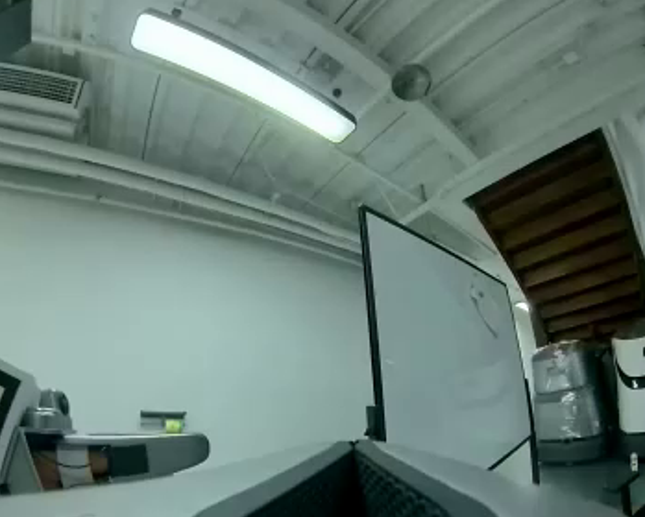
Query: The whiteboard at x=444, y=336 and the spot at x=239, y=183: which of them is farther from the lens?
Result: The spot at x=239, y=183
